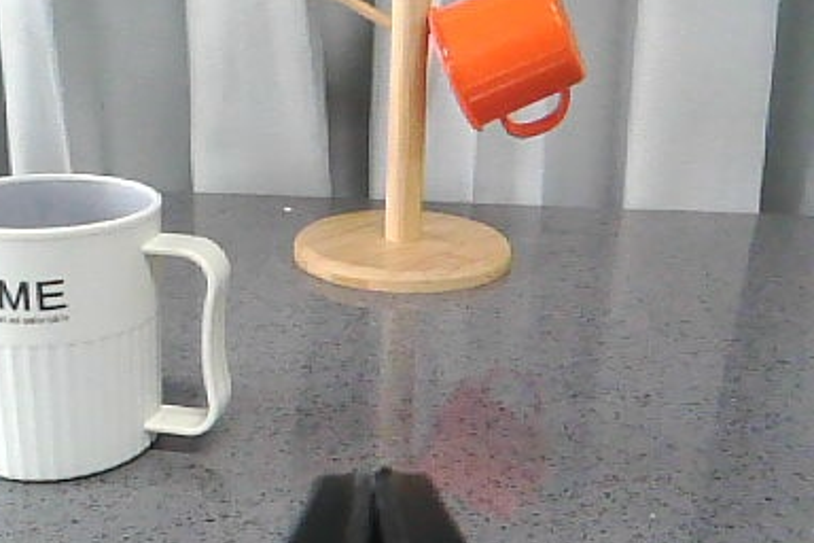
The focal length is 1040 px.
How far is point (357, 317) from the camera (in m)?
0.543
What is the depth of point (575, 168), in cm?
76.1
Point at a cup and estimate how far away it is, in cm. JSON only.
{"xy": [43, 257], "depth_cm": 34.7}
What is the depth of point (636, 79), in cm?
72.5
